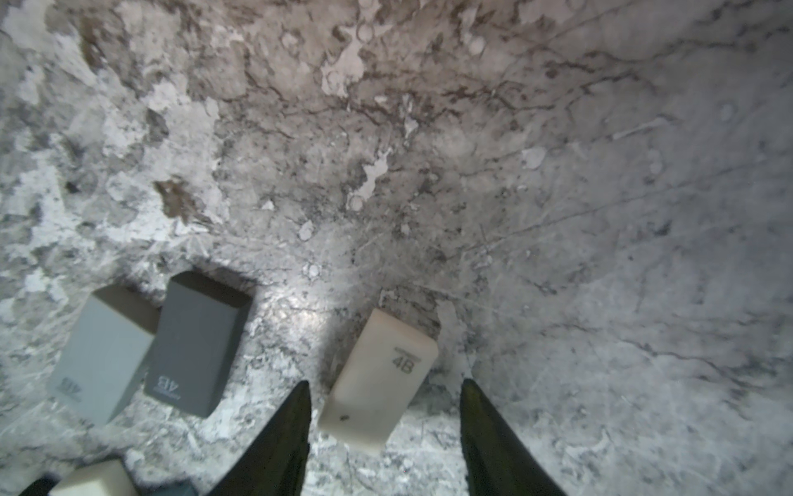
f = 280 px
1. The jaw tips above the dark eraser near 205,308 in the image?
no
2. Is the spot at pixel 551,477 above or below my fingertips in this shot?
below
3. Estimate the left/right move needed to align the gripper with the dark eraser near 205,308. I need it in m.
0.060 left
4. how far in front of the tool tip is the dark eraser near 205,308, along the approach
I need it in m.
0.009
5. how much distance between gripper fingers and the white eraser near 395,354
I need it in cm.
1.7
